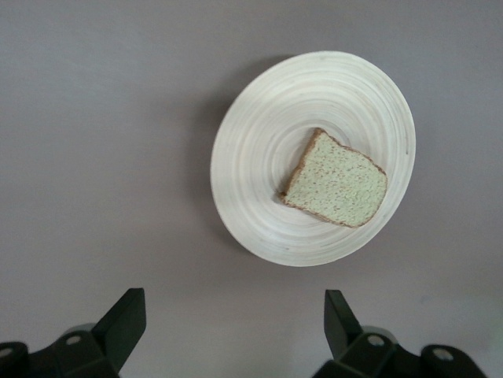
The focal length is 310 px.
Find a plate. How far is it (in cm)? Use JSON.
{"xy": [332, 90], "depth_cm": 40.9}
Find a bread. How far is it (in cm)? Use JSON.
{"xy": [335, 183], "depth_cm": 44.5}
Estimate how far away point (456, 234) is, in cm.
58.6
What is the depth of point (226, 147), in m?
0.386
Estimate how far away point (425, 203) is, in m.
0.543
